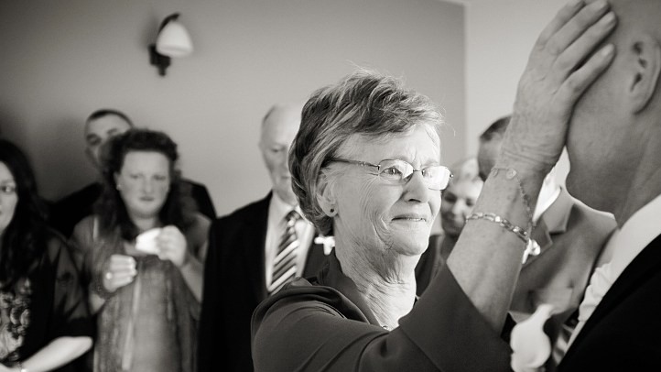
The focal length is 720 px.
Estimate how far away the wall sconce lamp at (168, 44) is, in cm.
417.6
